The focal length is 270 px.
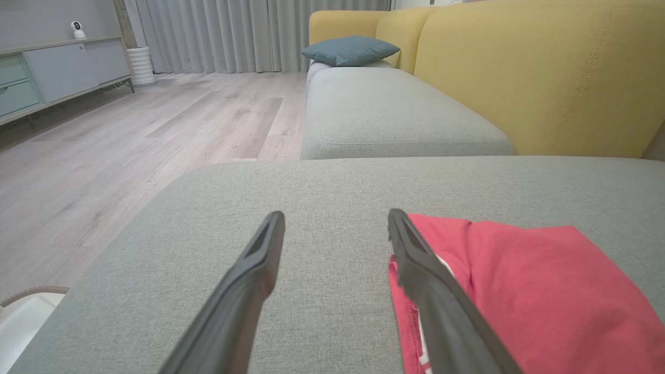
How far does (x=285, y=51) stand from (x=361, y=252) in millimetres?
3764

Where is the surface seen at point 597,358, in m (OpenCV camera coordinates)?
(0.192, 0.124, 0.175)

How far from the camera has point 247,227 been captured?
1.081 ft

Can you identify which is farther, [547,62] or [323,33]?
[323,33]

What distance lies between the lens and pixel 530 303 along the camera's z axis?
200 mm

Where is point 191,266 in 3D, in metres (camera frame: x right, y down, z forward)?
(-0.151, 0.085, 0.283)

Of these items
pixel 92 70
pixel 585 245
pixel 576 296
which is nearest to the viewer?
pixel 576 296

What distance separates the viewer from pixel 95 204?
40.09 inches

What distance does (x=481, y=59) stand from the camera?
0.913 meters

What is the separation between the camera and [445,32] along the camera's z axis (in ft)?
3.900

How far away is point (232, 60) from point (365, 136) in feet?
11.541

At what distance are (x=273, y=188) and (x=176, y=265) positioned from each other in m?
0.167

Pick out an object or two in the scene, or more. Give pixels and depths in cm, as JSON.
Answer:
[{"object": "white ribbed pot", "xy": [141, 65], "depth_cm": 279.2}, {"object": "teal pillow", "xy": [348, 49], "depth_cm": 165.1}, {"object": "pale sideboard", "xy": [40, 74], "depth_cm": 165.4}]

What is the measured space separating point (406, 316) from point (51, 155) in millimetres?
1982

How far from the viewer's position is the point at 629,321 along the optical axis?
0.601 feet

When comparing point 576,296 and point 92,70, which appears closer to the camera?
point 576,296

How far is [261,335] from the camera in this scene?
0.716 ft

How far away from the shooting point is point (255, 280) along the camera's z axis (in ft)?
0.246
